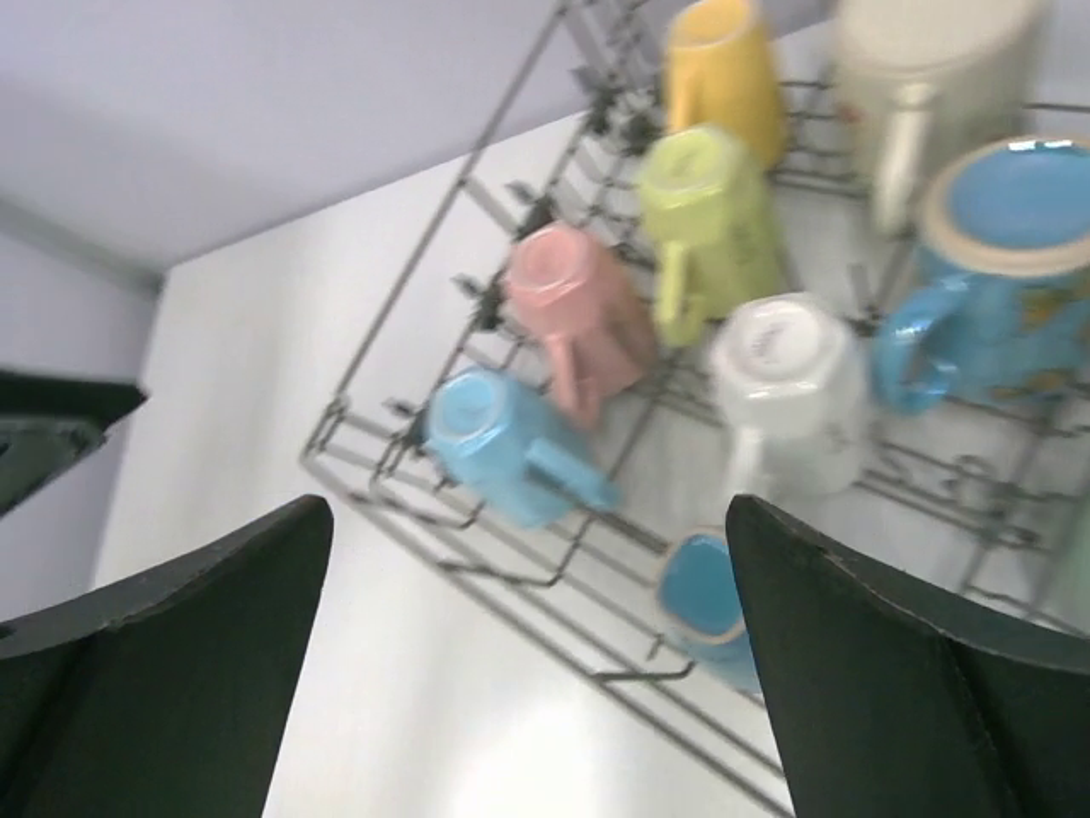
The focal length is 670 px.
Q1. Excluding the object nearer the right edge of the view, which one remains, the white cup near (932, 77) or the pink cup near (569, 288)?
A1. the pink cup

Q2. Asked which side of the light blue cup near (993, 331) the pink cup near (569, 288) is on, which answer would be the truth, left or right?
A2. left

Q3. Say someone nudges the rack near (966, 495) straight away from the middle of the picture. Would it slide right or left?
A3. right

